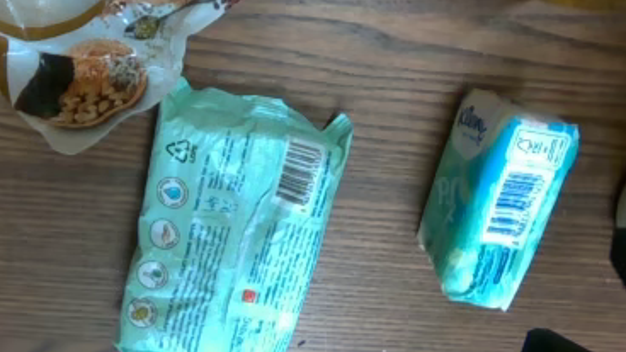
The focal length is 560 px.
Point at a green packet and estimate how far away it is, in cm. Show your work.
Pixel: (247, 165)
Opposite edges: (139, 218), (317, 254)
Apparent size = √((317 - 139)² + (254 - 218)²) = 182 px
True size ≈ 7.5 cm
Depth = focal length × true size / apparent size = 560 × 7.5 / 182 = 23.1 cm
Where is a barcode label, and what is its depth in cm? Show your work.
Pixel: (303, 162)
Opposite edges: (291, 204), (310, 143)
Apparent size = √((310 - 291)² + (204 - 143)²) = 64 px
True size ≈ 2.6 cm
Depth = focal length × true size / apparent size = 560 × 2.6 / 64 = 22.8 cm
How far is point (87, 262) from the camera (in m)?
0.254
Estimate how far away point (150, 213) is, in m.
0.223
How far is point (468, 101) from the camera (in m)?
0.224
